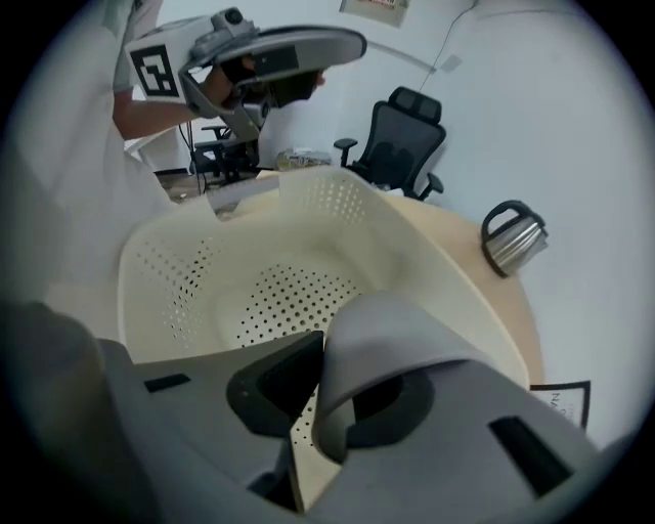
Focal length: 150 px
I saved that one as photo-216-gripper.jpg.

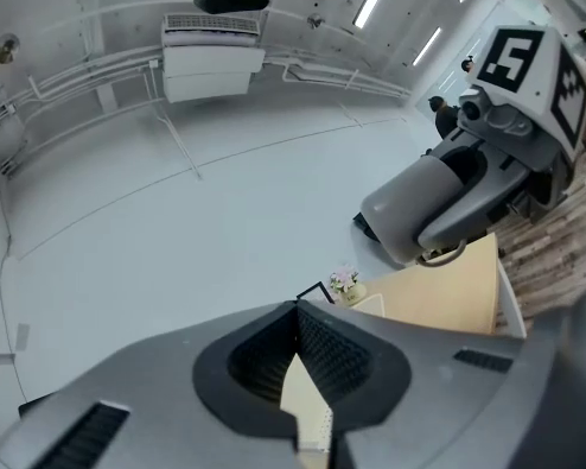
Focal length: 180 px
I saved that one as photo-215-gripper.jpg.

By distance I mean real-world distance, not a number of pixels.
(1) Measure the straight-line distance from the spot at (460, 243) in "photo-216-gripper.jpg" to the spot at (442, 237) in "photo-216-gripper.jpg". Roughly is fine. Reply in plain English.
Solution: The distance is about 9 centimeters.
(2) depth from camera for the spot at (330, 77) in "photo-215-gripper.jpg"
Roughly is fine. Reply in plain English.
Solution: I'd estimate 180 centimeters.
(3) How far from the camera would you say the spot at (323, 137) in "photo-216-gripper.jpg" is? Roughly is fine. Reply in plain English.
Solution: Estimated at 119 centimeters.
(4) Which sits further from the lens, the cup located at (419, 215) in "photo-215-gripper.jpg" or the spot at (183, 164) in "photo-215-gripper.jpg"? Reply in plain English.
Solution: The spot at (183, 164) in "photo-215-gripper.jpg", I'd say.
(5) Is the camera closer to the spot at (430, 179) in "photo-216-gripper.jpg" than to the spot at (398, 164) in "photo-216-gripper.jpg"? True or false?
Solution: True.
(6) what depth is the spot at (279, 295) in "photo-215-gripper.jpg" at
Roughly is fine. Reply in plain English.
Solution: I'd say 107 centimeters.
